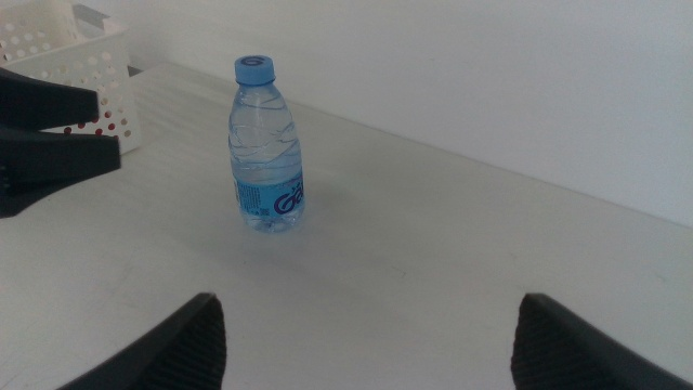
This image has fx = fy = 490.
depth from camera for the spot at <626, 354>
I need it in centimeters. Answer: 8.6 cm
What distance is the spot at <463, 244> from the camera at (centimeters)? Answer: 47.4 cm
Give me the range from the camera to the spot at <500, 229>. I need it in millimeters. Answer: 493 mm
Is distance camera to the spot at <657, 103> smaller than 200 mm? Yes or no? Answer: no
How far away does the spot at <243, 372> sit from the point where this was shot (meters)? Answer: 0.362 m
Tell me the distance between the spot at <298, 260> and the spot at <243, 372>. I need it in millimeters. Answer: 121 mm
